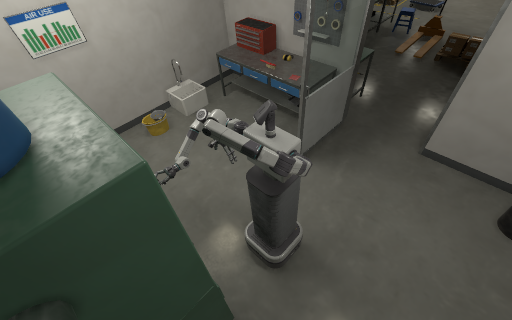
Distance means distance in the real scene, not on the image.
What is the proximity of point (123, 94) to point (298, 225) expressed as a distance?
3.217 meters

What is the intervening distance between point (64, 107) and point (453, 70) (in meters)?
6.016

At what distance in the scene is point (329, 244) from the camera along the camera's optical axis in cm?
257.0

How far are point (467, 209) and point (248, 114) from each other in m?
3.121

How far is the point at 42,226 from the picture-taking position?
0.600 metres

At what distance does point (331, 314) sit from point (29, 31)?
4186mm

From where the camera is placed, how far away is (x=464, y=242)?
2495mm

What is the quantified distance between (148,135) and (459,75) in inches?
220.12

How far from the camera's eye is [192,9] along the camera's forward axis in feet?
12.949

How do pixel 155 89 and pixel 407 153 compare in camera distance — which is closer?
pixel 407 153

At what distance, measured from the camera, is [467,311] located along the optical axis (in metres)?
2.099

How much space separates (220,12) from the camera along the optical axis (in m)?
4.330

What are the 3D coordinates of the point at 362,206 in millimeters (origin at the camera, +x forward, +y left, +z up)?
(2848, -1212, -529)

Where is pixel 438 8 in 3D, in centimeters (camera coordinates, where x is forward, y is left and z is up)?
(700.3, -510.6, 423.9)

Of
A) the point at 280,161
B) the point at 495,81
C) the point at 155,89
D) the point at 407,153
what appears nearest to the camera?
the point at 280,161

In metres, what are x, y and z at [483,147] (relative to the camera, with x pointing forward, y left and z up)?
(2.771, -2.518, 0.138)

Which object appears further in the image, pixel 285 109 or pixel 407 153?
pixel 285 109

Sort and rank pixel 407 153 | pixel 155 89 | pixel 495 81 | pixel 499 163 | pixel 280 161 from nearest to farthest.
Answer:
pixel 280 161 → pixel 495 81 → pixel 499 163 → pixel 407 153 → pixel 155 89

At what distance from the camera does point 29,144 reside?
0.807m

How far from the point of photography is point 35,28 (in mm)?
2756

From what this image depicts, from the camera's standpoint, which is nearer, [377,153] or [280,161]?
[280,161]

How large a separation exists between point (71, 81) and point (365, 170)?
395.9cm

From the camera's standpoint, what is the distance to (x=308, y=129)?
3143 millimetres
